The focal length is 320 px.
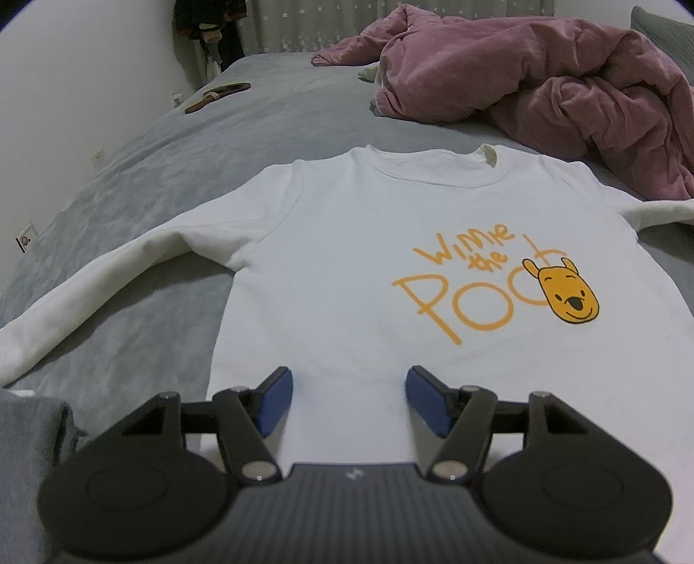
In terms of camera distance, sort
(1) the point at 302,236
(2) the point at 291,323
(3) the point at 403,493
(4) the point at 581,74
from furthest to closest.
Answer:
(4) the point at 581,74 → (1) the point at 302,236 → (2) the point at 291,323 → (3) the point at 403,493

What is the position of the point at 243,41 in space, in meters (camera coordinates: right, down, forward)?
(-0.782, -1.815, 1.637)

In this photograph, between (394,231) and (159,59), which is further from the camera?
(159,59)

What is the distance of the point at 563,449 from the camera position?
0.058 metres

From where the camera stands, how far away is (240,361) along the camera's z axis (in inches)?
6.37

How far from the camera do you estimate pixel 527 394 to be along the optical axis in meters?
0.140

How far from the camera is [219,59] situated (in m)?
1.636

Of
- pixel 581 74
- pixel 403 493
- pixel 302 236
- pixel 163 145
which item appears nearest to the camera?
pixel 403 493

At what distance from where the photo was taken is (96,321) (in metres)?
0.185

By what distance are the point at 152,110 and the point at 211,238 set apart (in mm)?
1809

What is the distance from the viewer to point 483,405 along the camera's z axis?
0.087 m

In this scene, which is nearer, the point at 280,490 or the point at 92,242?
the point at 280,490

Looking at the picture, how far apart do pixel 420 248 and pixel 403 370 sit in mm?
93

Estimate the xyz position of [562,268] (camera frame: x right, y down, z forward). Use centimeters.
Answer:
(14.9, -2.2, 19.6)

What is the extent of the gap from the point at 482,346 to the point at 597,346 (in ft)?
0.263

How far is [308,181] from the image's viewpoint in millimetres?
275

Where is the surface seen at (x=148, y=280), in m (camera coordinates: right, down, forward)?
(-0.158, -0.013, 0.210)

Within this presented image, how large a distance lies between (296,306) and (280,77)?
2.827 feet

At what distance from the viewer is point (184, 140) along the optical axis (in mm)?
407

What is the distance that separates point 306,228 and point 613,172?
42.6 centimetres

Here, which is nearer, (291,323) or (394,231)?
(291,323)

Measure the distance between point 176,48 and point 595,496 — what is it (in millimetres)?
2515

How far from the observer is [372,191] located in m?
0.264
